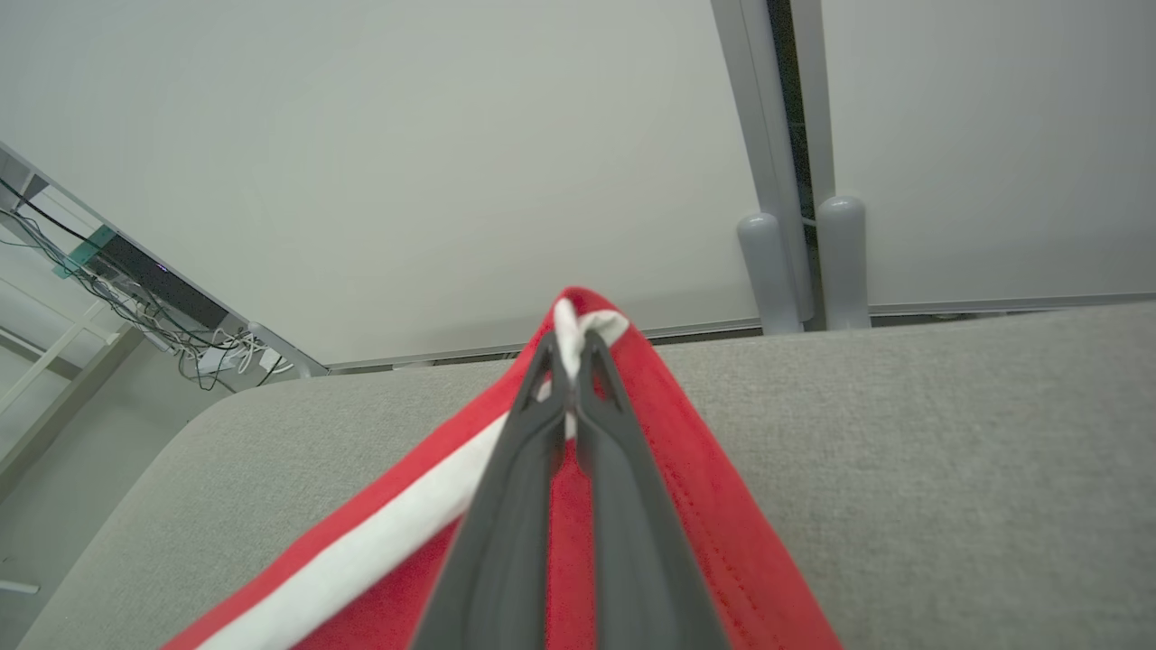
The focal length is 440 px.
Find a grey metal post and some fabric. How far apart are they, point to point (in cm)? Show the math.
Grey metal post: pixel (841, 215), depth ~ 40.9 cm
Fabric: pixel (941, 445), depth ~ 16.8 cm
Offset in the image plane ~ 18.1 cm
Depth offset = 40.9 - 16.8 = 24.1 cm
Distance = sqrt(offset in the image plane**2 + depth offset**2) = sqrt(18.1**2 + 24.1**2) = 30.1 cm
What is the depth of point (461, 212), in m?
0.53
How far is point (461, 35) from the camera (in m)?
0.37
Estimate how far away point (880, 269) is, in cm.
44.7
